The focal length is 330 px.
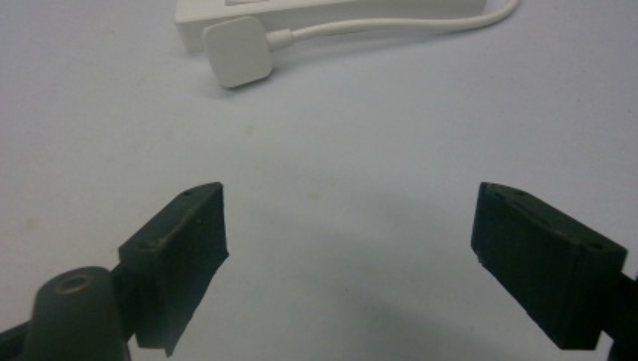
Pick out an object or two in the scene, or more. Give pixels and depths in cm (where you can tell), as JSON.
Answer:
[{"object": "plug", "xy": [238, 50], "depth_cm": 19.3}, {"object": "strip", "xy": [301, 12]}]

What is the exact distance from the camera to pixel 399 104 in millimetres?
197

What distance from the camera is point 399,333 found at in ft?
0.44

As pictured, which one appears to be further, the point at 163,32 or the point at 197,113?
the point at 163,32

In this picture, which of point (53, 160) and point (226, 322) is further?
point (53, 160)

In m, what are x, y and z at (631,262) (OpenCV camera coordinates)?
(0.138, 0.037, 0.144)

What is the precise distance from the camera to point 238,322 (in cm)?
13.8

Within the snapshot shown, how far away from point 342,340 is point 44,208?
167mm

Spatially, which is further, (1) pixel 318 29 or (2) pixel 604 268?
(1) pixel 318 29

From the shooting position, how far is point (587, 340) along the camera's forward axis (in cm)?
6.8

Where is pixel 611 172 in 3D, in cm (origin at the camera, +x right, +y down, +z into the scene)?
(15.1, -0.4, 16.7)

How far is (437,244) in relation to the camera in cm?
15.2

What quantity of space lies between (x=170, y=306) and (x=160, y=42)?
0.23 m

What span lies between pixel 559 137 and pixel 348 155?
0.12m

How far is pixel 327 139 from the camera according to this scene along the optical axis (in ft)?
0.61

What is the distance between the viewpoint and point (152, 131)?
19.5 cm

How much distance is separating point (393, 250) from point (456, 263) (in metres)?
0.03

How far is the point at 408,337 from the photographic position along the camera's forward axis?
5.22 inches
